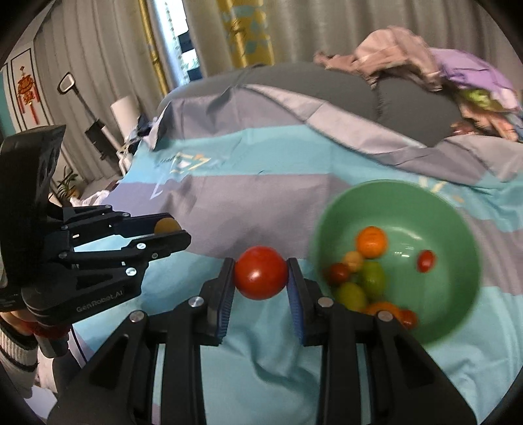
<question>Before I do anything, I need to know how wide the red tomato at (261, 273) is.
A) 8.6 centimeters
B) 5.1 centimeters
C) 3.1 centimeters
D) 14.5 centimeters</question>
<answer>C</answer>
